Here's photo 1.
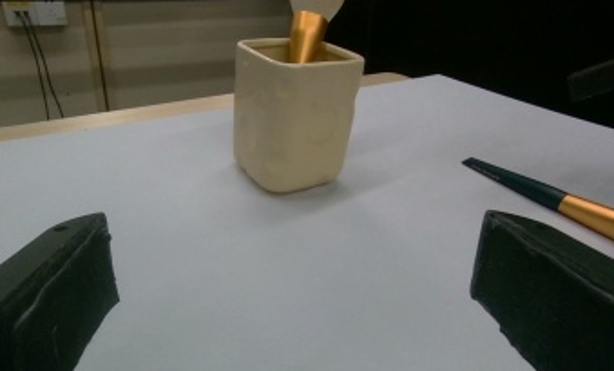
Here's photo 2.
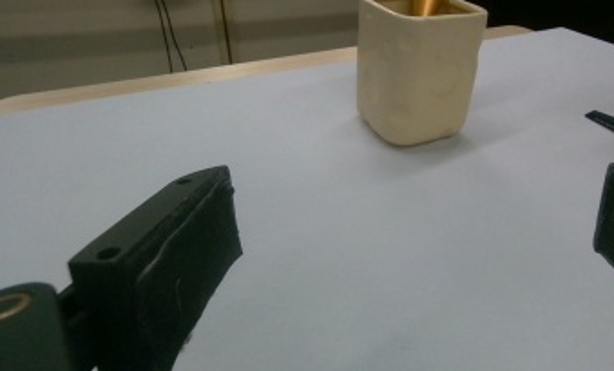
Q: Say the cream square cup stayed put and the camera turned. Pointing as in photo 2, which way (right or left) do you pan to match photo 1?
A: right
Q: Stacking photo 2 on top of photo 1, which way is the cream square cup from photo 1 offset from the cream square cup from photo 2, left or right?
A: left
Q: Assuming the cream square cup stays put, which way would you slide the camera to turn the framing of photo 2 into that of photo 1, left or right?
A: right
